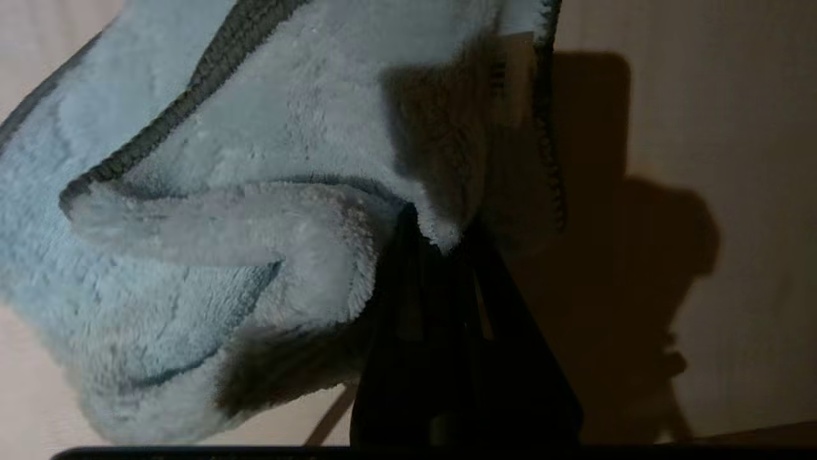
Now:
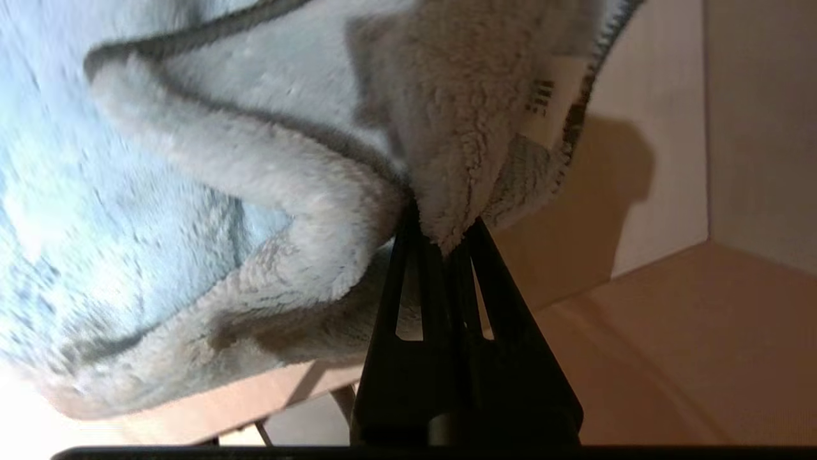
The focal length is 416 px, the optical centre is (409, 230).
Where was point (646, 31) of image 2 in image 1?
out of view
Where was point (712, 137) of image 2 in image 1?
out of view
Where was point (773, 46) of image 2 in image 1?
out of view
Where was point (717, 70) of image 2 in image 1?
out of view
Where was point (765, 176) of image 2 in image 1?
out of view
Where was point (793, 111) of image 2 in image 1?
out of view
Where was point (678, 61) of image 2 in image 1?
out of view
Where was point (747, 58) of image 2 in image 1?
out of view
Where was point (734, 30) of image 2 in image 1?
out of view
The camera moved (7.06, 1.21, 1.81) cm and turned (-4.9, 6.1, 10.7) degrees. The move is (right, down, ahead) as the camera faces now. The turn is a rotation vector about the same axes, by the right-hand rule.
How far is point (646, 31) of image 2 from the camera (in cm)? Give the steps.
In image 1: out of view, so can't triangulate
Depth ≈ 16.0 cm
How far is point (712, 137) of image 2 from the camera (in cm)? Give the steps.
In image 1: out of view, so can't triangulate
Depth ≈ 17.2 cm
